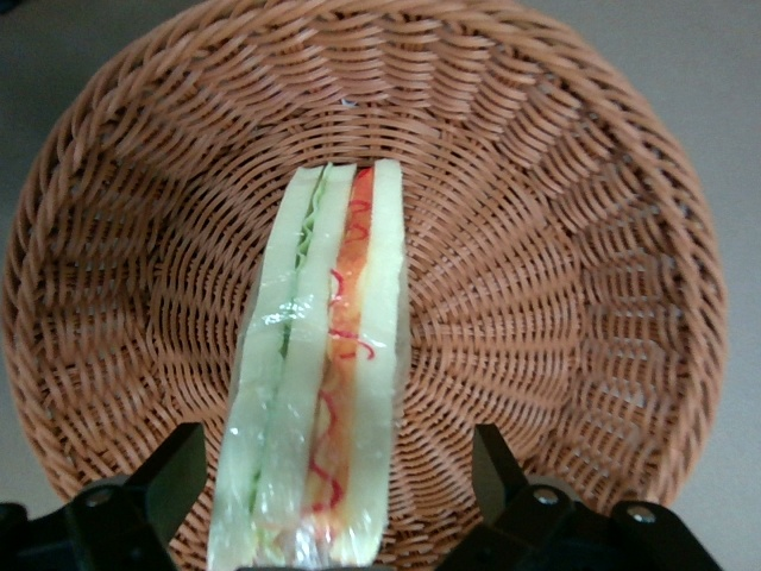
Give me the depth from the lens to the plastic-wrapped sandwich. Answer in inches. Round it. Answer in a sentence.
I'd say 6 in.

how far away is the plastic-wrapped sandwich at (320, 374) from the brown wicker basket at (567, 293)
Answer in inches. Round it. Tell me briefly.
About 5 in, straight-line.

